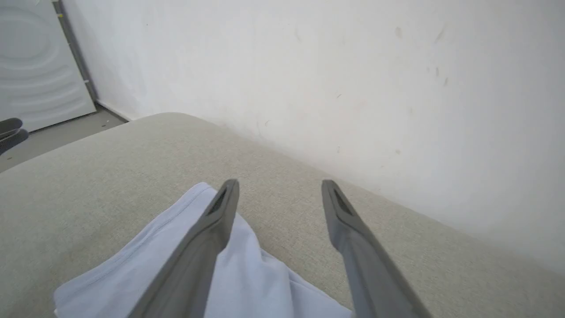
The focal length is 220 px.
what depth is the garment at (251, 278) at 242 mm
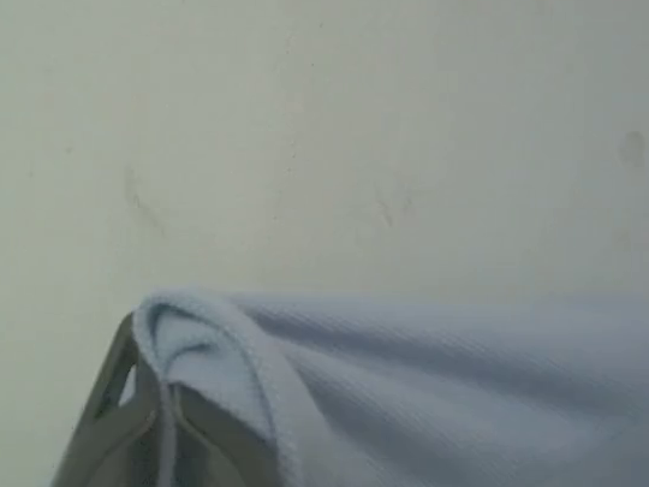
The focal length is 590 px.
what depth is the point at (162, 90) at 211 mm
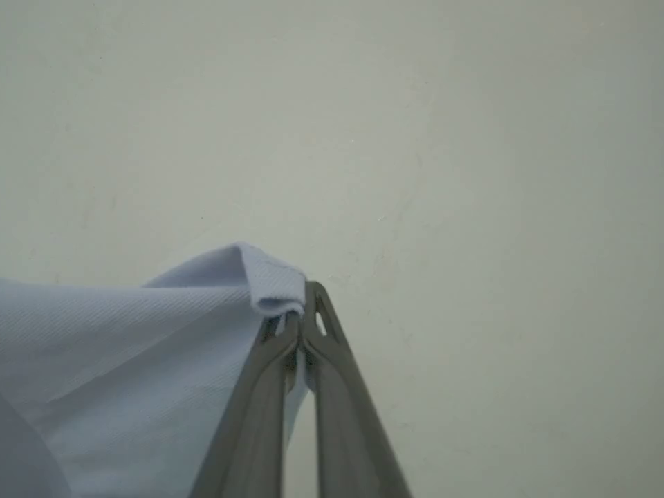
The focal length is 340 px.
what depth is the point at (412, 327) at 296 mm
